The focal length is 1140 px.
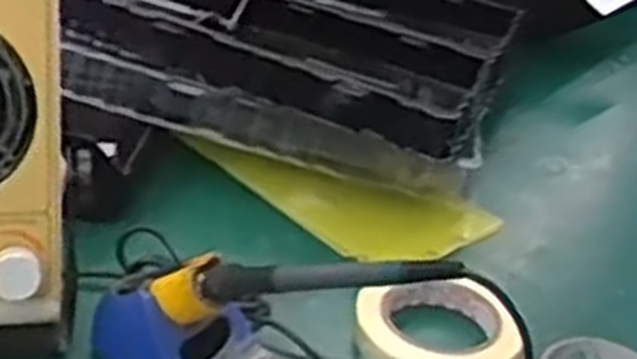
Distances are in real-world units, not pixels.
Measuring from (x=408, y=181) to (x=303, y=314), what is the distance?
18.4cm

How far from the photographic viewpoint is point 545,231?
0.908 meters

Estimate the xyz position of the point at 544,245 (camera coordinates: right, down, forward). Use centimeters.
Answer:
(17.8, 5.2, 89.0)

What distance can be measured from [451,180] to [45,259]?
1.182 feet

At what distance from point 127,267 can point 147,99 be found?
0.563 feet

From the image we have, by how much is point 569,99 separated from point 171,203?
1.516 feet

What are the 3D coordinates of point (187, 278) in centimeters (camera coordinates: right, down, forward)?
(-7.7, 5.8, 67.7)

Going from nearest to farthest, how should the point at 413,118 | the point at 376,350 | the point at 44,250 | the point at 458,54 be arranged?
the point at 44,250, the point at 376,350, the point at 413,118, the point at 458,54

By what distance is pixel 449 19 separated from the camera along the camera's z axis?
1.146 metres

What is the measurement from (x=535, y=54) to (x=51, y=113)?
0.642m

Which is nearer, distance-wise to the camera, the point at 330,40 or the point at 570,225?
the point at 570,225

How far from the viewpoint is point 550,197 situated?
95.1 cm

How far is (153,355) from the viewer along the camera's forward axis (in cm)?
69.3

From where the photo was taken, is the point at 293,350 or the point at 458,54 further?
the point at 458,54

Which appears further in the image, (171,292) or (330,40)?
(330,40)

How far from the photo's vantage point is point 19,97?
649 millimetres

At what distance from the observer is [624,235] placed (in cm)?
91.4

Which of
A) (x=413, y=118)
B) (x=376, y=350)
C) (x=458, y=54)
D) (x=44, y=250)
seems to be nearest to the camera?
(x=44, y=250)

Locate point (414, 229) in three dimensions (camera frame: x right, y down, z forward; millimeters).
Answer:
(76, 39, 894)

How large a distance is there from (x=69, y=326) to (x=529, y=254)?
35.3 cm

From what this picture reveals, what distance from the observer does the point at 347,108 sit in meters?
0.877

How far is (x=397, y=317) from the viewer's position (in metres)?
0.800

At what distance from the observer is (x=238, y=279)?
662mm
